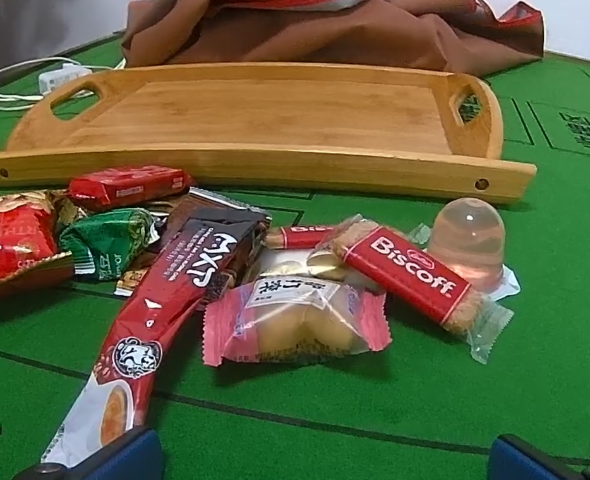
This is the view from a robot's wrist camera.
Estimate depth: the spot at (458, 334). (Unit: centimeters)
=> ~19.8cm
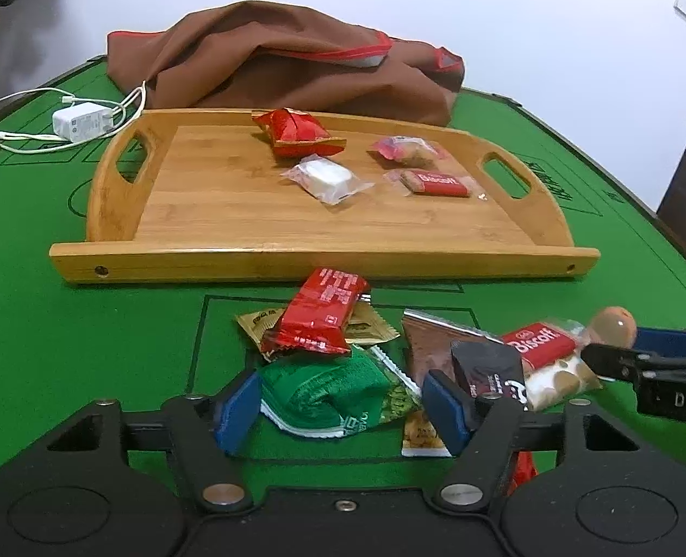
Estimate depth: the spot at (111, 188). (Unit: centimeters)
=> ~22.6cm
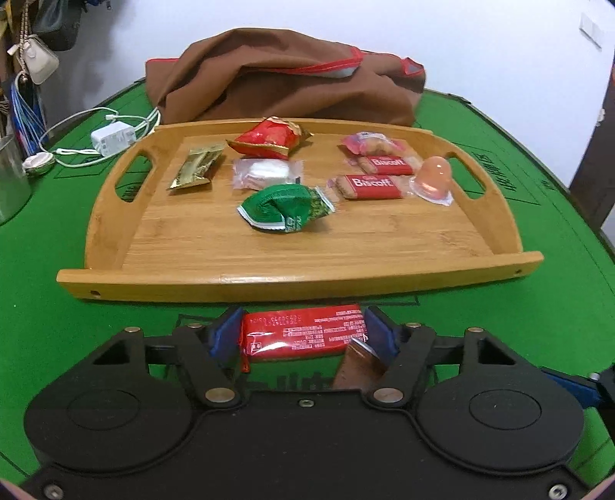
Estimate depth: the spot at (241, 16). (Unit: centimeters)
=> ~57.9cm
